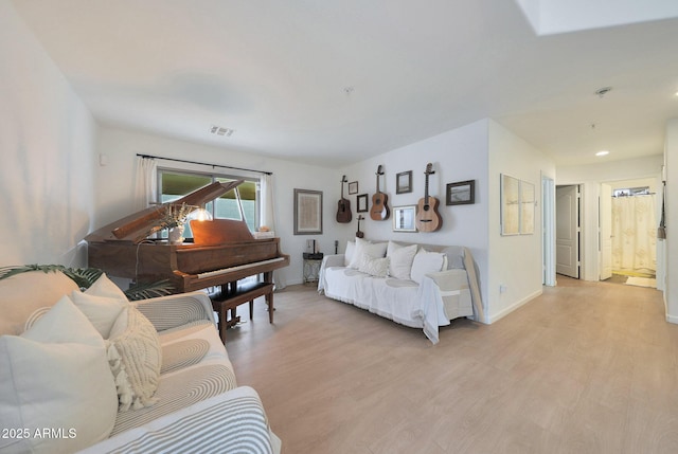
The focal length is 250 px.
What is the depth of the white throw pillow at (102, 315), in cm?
104.1
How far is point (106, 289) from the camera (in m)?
1.27
